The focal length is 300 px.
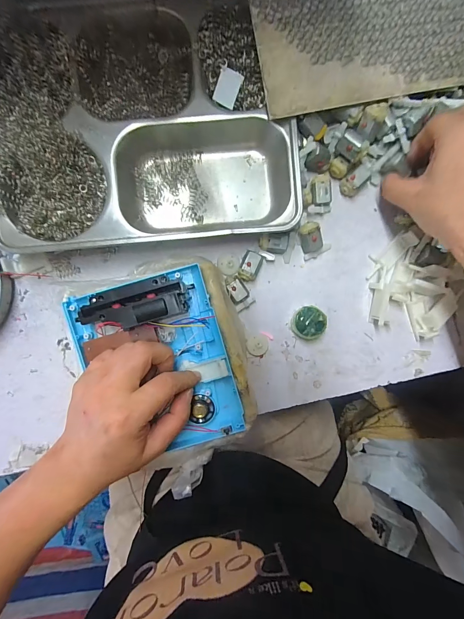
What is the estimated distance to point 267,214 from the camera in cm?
31.3

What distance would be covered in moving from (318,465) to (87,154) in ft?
1.401

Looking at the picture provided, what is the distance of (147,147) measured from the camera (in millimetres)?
307

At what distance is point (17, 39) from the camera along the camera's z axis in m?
0.269

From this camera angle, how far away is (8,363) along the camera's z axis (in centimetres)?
31.1

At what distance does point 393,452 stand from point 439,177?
17.47 inches

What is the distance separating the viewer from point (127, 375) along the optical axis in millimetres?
227

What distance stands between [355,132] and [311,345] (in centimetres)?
20.7

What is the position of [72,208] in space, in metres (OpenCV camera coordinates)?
(-0.146, -0.091, 0.281)

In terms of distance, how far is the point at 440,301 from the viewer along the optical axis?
0.317 m

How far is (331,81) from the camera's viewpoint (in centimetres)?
28.1

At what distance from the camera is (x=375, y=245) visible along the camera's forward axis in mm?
327

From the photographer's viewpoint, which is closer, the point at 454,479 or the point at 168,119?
the point at 168,119

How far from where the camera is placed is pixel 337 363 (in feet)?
1.055

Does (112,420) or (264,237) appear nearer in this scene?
(112,420)

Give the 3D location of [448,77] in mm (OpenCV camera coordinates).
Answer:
(200, -213, 299)

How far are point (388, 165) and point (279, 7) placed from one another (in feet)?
0.535

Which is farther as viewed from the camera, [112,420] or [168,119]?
[168,119]

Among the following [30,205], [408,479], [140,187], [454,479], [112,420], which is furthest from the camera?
[454,479]

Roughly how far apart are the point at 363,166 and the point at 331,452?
0.343 metres

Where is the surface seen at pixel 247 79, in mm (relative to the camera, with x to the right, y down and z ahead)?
(13, -210, 294)

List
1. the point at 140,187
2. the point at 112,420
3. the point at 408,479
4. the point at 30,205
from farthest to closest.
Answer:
1. the point at 408,479
2. the point at 140,187
3. the point at 30,205
4. the point at 112,420

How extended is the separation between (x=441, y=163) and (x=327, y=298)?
14.3cm
